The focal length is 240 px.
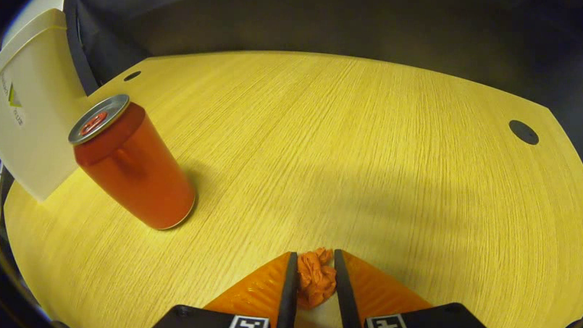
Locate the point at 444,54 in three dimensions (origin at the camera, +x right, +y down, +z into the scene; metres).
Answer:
(0.247, -0.208, 0.281)

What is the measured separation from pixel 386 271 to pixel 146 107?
1.357ft

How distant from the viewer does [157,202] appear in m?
0.147

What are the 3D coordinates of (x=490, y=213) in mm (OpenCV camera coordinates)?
(172, 51, 143)

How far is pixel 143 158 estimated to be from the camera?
0.409ft

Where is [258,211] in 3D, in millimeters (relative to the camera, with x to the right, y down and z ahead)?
(-27, 42, 179)

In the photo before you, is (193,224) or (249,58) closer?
(193,224)

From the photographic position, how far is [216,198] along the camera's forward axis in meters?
0.191

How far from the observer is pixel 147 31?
0.420 metres

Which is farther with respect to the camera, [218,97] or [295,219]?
[218,97]

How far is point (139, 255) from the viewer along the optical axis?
157mm

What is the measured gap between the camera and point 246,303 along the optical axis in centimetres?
8.3

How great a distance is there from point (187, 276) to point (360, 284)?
0.413 feet

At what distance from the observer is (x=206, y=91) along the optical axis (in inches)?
12.86

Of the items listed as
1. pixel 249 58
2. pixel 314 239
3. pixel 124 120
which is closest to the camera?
pixel 124 120

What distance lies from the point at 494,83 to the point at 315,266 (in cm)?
44.7

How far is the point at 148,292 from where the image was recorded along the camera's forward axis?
0.435 feet

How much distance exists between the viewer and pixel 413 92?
10.71 inches

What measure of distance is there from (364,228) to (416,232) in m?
0.041

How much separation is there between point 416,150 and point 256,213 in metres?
0.163

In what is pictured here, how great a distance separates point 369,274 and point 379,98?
0.238 metres

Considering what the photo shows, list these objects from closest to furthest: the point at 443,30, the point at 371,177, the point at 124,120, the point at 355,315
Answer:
the point at 355,315 < the point at 124,120 < the point at 371,177 < the point at 443,30
